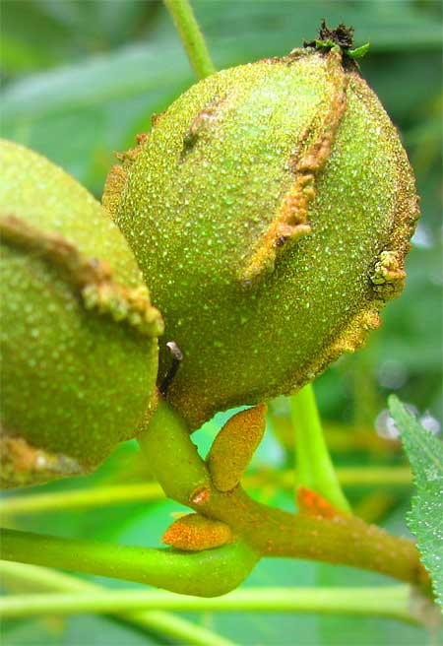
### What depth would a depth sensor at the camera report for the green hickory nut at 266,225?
About 4.0 inches.

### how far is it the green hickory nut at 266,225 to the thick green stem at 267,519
About 1.1 inches apart.

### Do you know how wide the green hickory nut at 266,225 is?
Looks like 0.9 inches.

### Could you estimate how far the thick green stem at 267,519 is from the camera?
It's about 4.5 inches away.

